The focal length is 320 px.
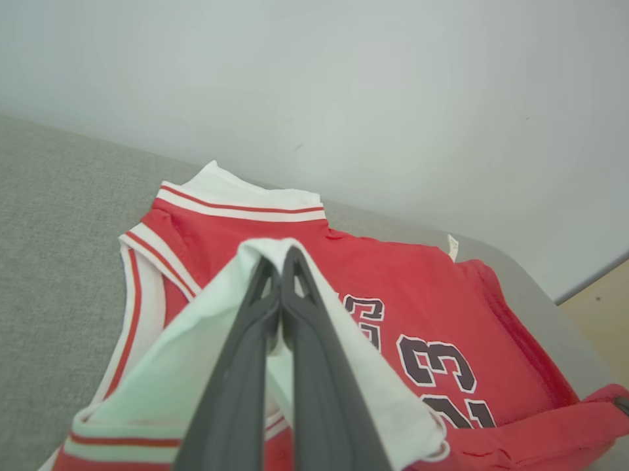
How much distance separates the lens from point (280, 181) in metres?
0.583

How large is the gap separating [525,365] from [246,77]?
0.505 m

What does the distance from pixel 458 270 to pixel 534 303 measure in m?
0.217

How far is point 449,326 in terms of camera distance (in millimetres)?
353

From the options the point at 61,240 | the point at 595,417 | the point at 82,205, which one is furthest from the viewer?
the point at 595,417

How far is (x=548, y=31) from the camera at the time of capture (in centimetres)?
53.2

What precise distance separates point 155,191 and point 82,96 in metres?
0.247

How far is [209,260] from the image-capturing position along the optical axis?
0.762 feet

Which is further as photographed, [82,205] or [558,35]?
[558,35]

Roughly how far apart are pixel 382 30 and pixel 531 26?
9.61 inches

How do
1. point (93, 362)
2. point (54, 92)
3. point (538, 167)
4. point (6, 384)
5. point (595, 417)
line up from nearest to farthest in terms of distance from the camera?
point (6, 384)
point (93, 362)
point (595, 417)
point (54, 92)
point (538, 167)

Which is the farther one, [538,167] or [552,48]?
[538,167]

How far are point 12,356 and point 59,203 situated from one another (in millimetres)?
127

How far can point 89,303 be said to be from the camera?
17.4 centimetres

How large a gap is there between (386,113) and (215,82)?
0.931 ft

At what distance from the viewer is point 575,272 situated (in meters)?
1.128

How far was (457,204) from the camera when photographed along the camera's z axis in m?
0.751

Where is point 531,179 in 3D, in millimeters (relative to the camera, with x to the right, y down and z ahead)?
(481, -124, 759)

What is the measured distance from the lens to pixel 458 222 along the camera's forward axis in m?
0.796

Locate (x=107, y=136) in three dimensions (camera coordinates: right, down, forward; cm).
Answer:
(-30.5, -14.8, 43.5)

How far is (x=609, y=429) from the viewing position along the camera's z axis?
290 millimetres

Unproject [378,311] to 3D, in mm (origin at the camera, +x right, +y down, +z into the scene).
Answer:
(60, 72, 307)

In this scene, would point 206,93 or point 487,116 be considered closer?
point 206,93
